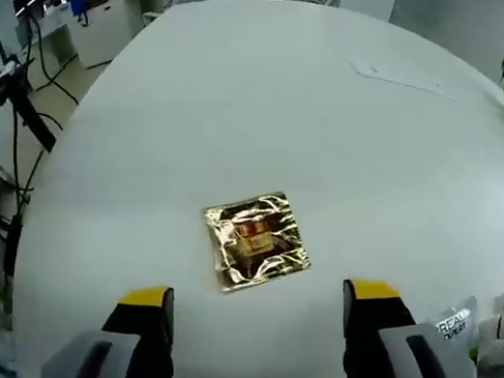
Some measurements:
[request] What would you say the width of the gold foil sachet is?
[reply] 62 millimeters
